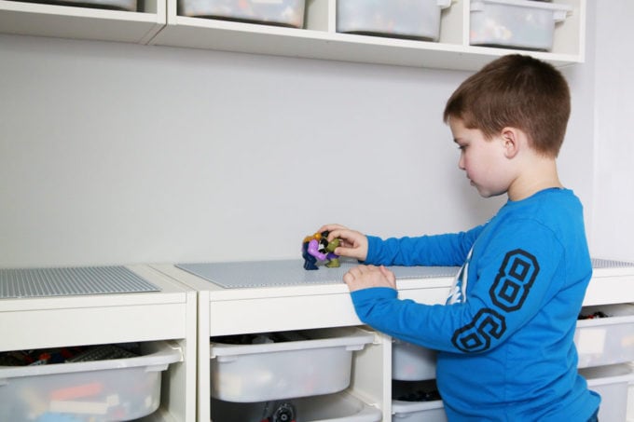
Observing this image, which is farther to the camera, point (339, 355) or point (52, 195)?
point (52, 195)

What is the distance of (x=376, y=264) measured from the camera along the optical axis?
4.86ft

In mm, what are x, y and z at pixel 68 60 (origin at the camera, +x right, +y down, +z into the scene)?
(-495, -301, 1473)

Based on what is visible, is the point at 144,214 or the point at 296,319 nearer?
the point at 296,319

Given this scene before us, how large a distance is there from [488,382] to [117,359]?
1.87 ft

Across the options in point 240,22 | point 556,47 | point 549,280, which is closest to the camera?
point 549,280

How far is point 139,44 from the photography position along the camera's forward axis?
1.52m

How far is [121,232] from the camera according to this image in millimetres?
1532

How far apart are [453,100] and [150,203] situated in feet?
2.26

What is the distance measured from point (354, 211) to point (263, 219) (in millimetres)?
228

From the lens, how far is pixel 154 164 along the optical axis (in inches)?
61.1

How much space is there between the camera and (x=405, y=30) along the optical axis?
1.50m

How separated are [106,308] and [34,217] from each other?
1.66ft

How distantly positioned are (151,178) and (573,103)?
3.76ft

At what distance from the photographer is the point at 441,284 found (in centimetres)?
129

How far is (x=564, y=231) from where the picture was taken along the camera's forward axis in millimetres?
1104

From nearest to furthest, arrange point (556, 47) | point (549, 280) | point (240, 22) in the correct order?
point (549, 280) → point (240, 22) → point (556, 47)

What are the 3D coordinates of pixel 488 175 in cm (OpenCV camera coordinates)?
(27, -6, 119)

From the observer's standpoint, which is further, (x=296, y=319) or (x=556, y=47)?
(x=556, y=47)

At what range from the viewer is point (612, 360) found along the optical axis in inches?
57.9

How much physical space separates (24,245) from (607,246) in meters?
1.47

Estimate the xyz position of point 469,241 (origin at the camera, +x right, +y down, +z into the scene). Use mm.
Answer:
(298, 60, 1443)

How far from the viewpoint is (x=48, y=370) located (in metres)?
1.02
